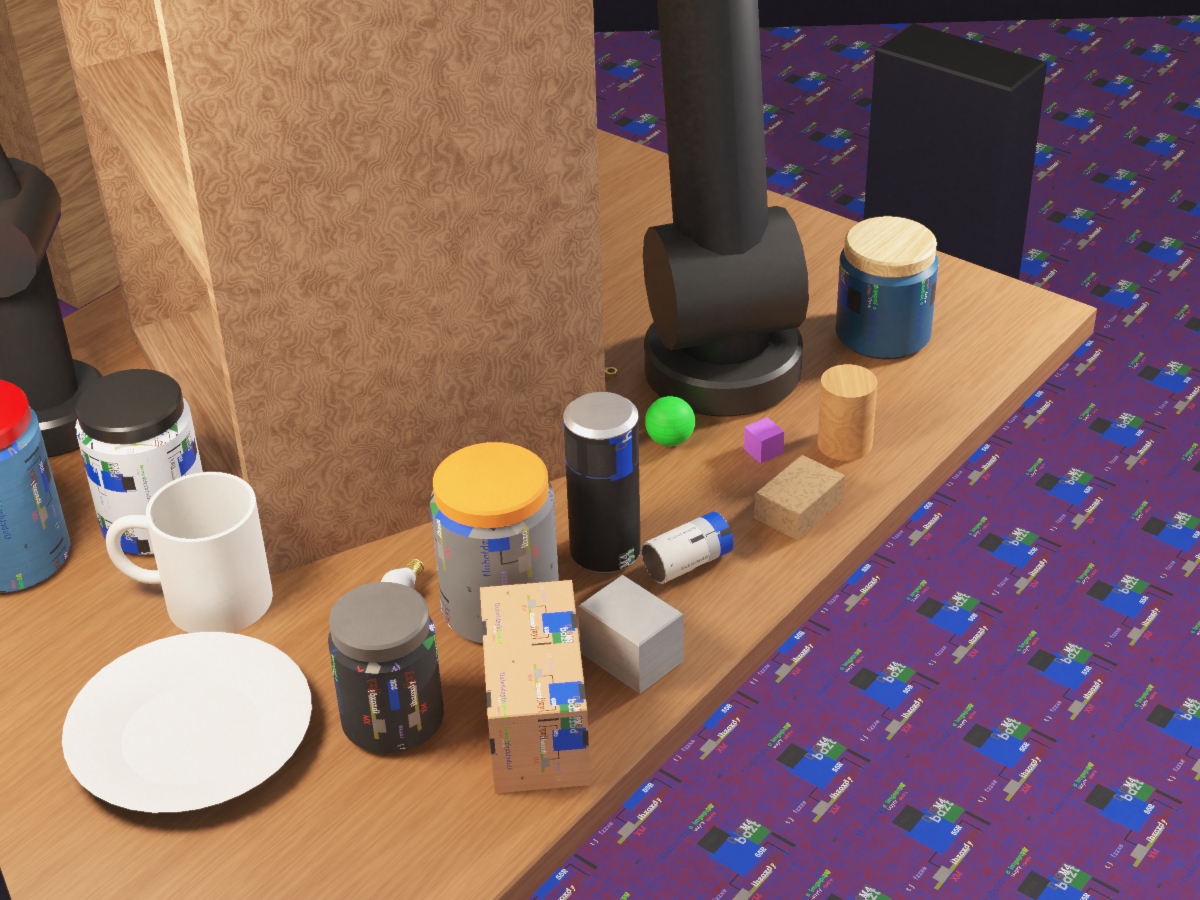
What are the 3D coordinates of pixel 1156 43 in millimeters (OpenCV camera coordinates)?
(1169, -854, 3967)

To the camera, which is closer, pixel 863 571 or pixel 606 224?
pixel 606 224

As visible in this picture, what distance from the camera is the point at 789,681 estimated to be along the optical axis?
253.2 cm

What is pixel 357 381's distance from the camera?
134.3cm

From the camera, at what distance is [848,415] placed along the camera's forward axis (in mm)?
1467

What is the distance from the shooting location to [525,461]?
130.6cm

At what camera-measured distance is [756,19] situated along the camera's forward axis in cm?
142.9

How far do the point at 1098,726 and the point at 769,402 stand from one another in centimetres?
111.5

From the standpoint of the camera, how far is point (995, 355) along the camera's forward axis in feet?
5.254

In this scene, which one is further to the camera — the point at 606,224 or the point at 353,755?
the point at 606,224

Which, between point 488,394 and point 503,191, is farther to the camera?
point 488,394

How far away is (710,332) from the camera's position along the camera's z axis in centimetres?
150.6

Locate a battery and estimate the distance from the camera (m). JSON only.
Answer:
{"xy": [687, 547], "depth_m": 1.376}

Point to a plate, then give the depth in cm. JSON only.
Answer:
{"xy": [186, 722], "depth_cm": 128.6}

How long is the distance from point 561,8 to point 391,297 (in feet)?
0.758

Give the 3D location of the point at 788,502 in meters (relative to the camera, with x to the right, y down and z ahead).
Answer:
(0.141, 0.039, 1.416)

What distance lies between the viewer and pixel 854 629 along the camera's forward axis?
2607mm

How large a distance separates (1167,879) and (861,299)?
104.6 cm

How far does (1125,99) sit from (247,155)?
2.920m
